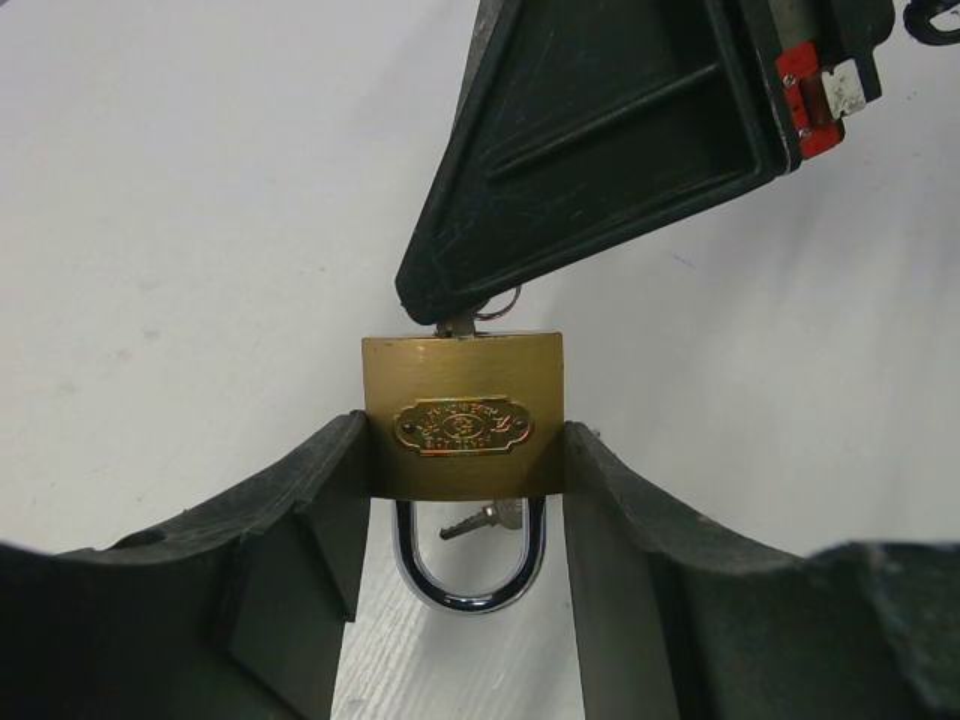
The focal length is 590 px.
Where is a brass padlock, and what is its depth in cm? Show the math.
Position in the image: (465, 411)
Opposite edges: (367, 420), (562, 415)
Size in pixels = √((562 - 367)² + (420 - 415)²) = 195 px
True size ≈ 4.6 cm
Depth = focal length · true size / size in pixels = 590 · 4.6 / 195 = 13.9 cm
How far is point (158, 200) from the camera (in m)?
0.337
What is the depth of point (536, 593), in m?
0.254
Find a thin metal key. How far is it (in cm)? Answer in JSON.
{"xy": [504, 513], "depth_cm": 26.1}
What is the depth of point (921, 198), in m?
0.330
